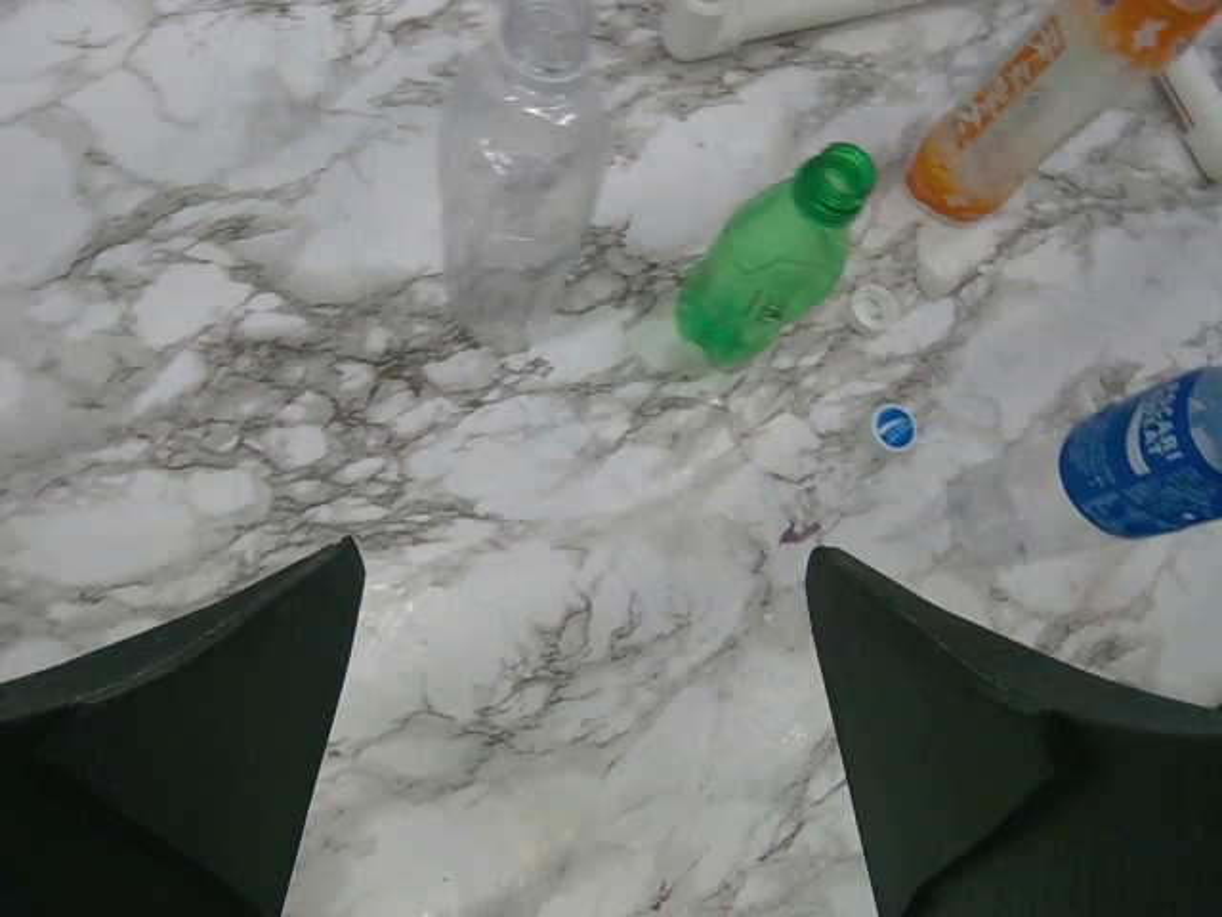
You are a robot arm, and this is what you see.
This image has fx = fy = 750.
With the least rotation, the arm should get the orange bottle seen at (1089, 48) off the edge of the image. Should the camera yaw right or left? Left.
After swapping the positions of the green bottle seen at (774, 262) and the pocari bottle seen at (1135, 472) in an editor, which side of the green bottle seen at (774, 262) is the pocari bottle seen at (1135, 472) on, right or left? Left.
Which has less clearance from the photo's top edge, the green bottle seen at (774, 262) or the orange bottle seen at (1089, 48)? The orange bottle.
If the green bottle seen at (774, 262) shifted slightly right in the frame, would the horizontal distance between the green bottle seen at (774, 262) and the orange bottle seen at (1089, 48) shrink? Yes.
